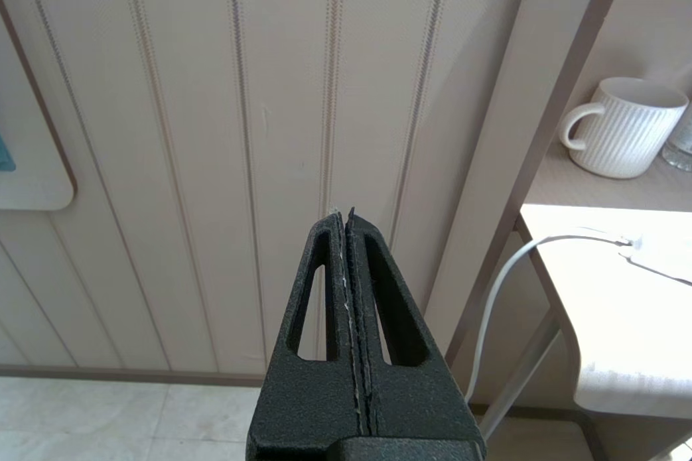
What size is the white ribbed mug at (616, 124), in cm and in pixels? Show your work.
Physical span ~ 13.5 cm
Edge pixels: (588, 170), (644, 80)
Apparent span = sqrt((644 - 588)**2 + (170 - 80)**2) = 106 px
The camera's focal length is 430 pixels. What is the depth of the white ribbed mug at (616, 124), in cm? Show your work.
Distance from the camera = focal length * physical span / apparent span = 430 * 13.5 / 106 = 54.8 cm
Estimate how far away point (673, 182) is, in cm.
54.1
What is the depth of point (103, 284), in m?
0.796
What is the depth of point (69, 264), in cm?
76.1
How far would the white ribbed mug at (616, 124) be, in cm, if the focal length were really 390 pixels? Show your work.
Distance from the camera = focal length * physical span / apparent span = 390 * 13.5 / 106 = 49.7 cm
